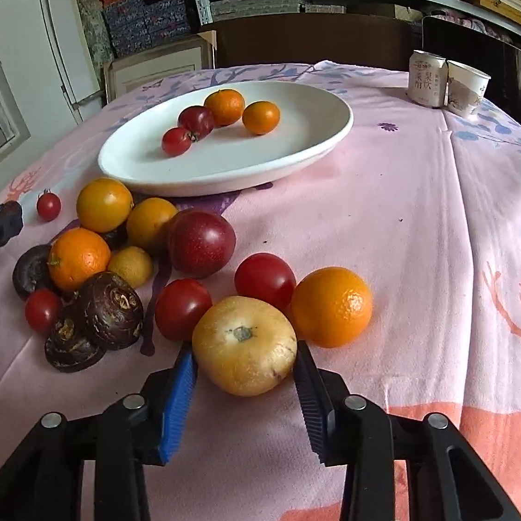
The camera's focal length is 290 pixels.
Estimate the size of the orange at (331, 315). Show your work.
Physical span ≈ 3.6 cm
Endpoints: (331, 266), (331, 347)
Apparent span = 347 - 266 = 81 px
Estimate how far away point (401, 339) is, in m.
0.12
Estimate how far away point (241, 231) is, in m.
0.19
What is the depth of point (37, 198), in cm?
28.9
